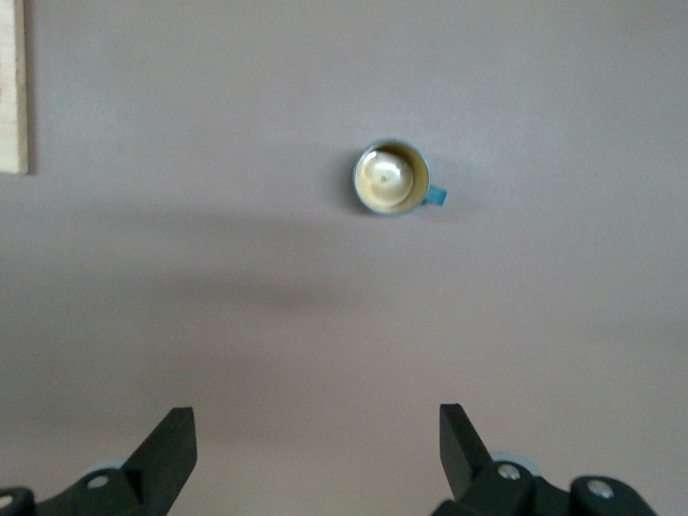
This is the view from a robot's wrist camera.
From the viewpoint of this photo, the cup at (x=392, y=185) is 526 mm away.
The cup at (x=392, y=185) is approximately 92 mm in width.
